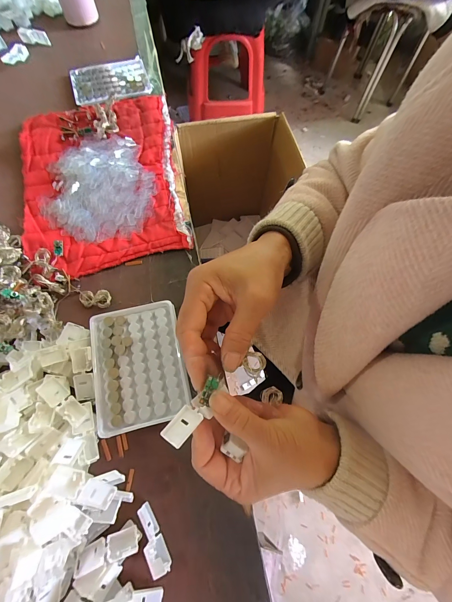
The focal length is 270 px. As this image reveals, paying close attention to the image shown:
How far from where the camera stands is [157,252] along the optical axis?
0.365 m

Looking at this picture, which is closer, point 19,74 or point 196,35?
point 19,74

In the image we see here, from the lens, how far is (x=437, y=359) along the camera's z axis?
18.2cm

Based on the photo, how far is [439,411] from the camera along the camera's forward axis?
173mm

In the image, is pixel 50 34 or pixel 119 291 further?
pixel 50 34

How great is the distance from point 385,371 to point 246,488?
0.456ft

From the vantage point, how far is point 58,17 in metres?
0.569

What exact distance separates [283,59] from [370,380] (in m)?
2.110

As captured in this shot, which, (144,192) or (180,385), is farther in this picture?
(144,192)

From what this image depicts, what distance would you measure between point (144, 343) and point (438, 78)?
32.1 cm

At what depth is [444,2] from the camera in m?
1.047

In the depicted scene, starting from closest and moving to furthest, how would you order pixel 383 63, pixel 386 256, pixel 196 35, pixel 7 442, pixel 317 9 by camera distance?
pixel 386 256, pixel 7 442, pixel 196 35, pixel 383 63, pixel 317 9

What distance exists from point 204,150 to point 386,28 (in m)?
1.526

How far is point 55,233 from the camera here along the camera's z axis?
36.7 cm

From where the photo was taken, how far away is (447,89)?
16.1 centimetres

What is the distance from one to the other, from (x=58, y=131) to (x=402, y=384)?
557 mm

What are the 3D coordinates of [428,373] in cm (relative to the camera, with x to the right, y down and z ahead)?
(13.6, 4.8, 18.1)

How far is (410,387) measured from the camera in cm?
19.1

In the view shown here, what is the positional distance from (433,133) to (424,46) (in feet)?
5.888

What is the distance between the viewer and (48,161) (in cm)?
40.8

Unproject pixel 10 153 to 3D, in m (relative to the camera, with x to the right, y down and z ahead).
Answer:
(-0.336, -0.230, 0.420)

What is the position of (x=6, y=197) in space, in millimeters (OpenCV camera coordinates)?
(-318, -150, 391)

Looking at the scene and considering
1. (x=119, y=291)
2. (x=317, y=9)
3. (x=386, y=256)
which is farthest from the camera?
(x=317, y=9)
